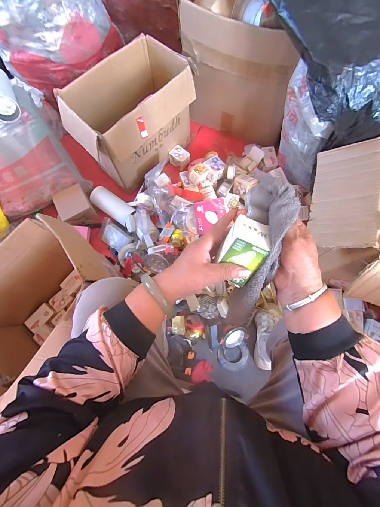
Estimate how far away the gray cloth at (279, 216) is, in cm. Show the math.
Opposite edges: (265, 172), (239, 326)
Real size: about 21.7 cm
Size in the image = sqrt((265 - 239)^2 + (326 - 172)^2) = 156 px
Focal length: about 230 px
Depth = focal length * real size / size in the image = 230 * 21.7 / 156 = 32.0 cm
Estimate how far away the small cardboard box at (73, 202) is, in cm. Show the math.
Opposite edges: (68, 187), (90, 225)
Real size: about 16.1 cm
Size in the image = sqrt((90 - 68)^2 + (225 - 187)^2) = 44 px
Depth = focal length * real size / size in the image = 230 * 16.1 / 44 = 84.2 cm
